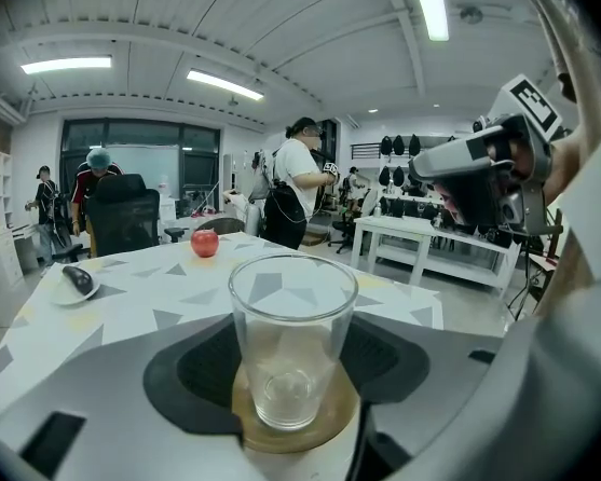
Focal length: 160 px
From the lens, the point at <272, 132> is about 3.98 metres away.
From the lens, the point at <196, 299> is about 0.24 metres away.
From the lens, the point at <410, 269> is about 2.20 metres away.
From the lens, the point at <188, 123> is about 2.77 metres away.
